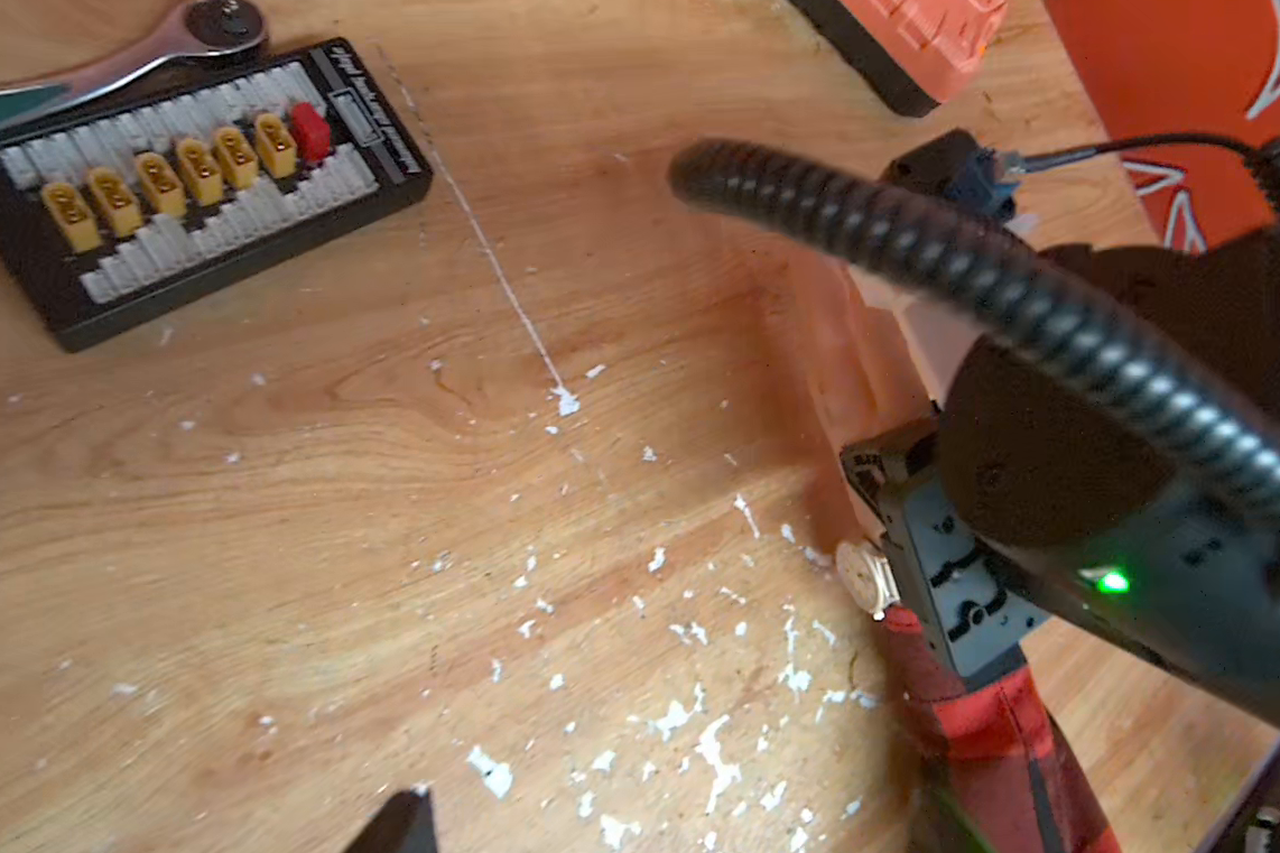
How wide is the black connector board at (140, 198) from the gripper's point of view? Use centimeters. 7.1 cm
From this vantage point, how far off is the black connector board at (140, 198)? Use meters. 0.266 m
